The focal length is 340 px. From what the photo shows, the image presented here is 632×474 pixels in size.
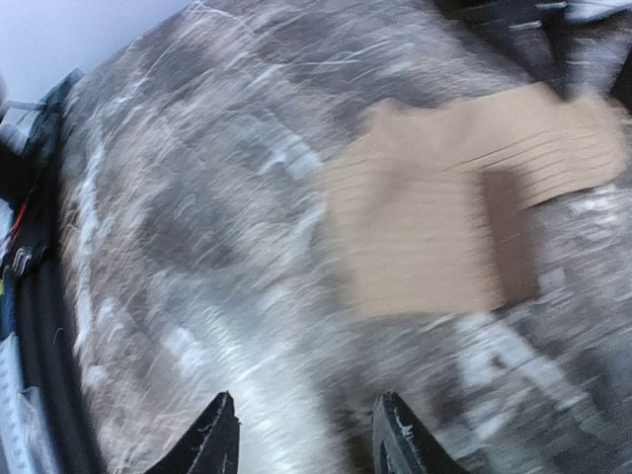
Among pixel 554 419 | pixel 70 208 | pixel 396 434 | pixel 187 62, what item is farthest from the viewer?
pixel 187 62

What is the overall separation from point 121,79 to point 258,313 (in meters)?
0.301

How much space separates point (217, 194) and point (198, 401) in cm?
11.8

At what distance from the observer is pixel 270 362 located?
0.150 m

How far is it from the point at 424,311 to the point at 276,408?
0.263 feet

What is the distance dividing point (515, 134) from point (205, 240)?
0.189 metres

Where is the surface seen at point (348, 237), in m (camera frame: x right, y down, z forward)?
(0.020, 0.000, 0.166)

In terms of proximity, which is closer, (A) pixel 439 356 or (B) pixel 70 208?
(A) pixel 439 356

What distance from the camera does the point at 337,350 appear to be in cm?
14.6

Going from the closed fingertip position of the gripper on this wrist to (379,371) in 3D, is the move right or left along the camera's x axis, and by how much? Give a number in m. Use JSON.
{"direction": "right", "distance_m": 0.031}

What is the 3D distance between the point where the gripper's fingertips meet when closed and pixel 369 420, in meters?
0.052

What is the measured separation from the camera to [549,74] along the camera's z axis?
0.472 feet

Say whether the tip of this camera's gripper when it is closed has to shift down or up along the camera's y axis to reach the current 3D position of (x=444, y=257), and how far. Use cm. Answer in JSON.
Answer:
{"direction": "up", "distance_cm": 4.3}

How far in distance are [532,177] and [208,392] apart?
20.1 centimetres

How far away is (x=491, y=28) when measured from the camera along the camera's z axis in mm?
119

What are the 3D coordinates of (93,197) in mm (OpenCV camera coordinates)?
(-168, -31, 229)

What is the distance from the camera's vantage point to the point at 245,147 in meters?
0.207

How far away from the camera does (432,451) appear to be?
61 millimetres

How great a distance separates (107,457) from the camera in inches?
5.72

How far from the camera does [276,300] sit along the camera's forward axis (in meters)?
0.162

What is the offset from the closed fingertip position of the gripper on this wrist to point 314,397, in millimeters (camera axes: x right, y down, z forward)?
(3, 19, 46)

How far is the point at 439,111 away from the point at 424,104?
11 millimetres

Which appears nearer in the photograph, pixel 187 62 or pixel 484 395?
pixel 484 395

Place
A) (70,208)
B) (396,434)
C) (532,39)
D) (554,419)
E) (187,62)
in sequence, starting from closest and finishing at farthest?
1. (396,434)
2. (554,419)
3. (532,39)
4. (70,208)
5. (187,62)

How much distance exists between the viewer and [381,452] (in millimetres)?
84

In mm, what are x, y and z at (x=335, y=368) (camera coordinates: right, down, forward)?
(13, 58, 143)

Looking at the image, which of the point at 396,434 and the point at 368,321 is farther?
the point at 368,321
